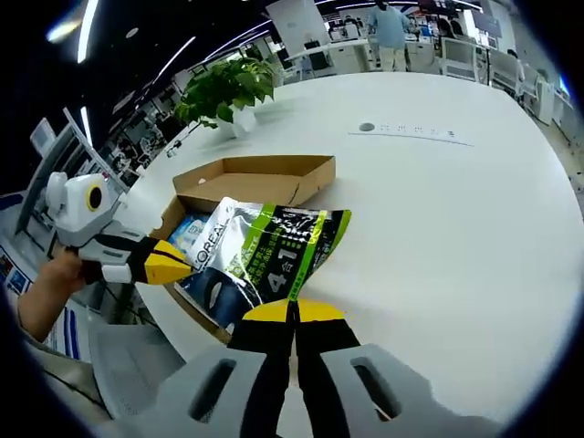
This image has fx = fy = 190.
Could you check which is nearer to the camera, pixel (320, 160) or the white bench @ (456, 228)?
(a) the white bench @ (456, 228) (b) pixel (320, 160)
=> a
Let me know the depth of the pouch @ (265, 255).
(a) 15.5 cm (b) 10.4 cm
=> a
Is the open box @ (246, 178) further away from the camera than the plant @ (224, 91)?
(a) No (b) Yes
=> a
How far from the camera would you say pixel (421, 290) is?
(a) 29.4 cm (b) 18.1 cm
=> b
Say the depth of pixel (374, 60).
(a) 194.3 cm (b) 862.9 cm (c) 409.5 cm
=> a
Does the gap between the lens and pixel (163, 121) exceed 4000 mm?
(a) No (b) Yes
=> a
